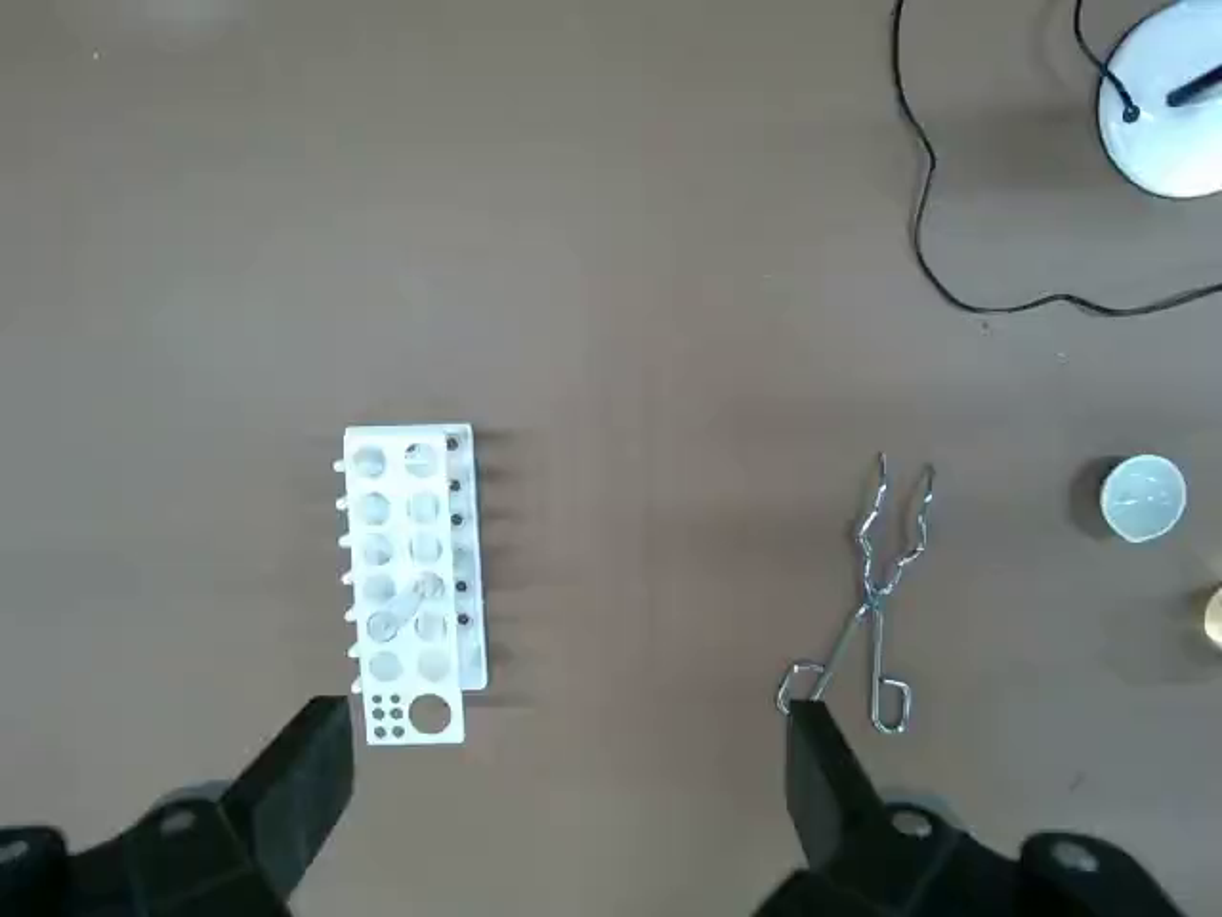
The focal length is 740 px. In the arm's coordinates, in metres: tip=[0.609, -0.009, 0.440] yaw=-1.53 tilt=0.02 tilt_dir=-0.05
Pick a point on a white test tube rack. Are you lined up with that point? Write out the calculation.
White test tube rack: at (411, 583)
Going straight down, the gripper lands at: (612, 473)
Gap right in the image: about -0.137 m
Gap up in the image: about -0.065 m
Image right, in the arm's axes = (cos(yaw), sin(yaw)) = (cos(-1.53), sin(-1.53)) = (0.041, -0.999)
Image up, in the arm's axes = (-sin(yaw), cos(yaw)) = (0.999, 0.041)
Move = gap right * image right + gap up * image up = -0.137 * (0.041, -0.999) + (-0.065) * (0.999, 0.041) = (-0.071, 0.134) m
Target = tip + move = (0.609, -0.009) + (-0.071, 0.134) = (0.538, 0.125) m
Distance to move = sqrt((-0.071)^2 + 0.134^2) = 0.152 m
Lined up (within 0.02 m)? 0.152 >= 0.02, so no
